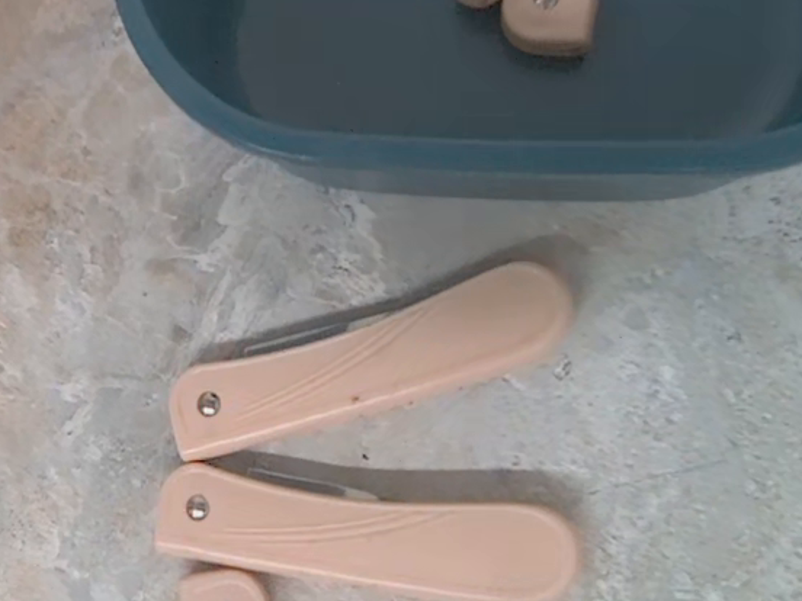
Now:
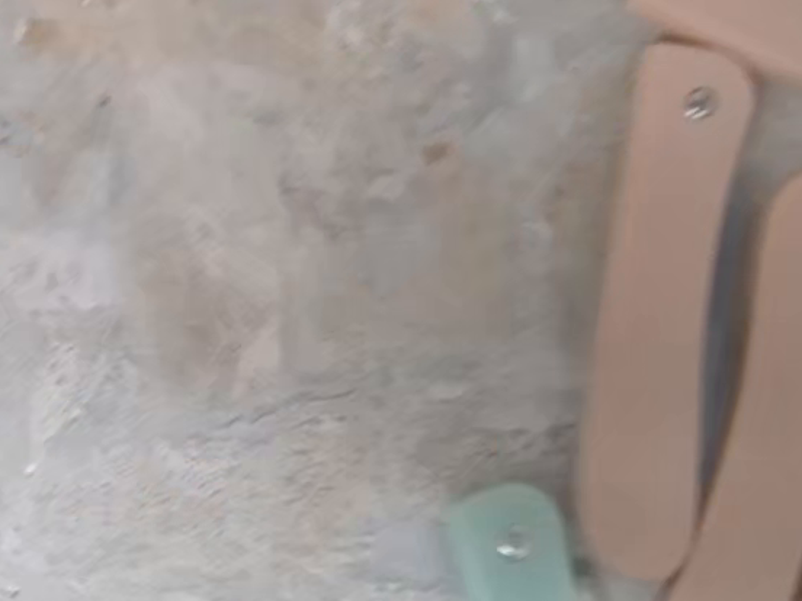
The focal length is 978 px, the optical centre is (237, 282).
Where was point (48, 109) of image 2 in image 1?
out of view
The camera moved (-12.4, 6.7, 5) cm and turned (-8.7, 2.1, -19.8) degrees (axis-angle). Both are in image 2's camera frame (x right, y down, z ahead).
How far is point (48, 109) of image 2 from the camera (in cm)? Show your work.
In image 1: out of view, so can't triangulate
Estimated depth ≈ 22.9 cm
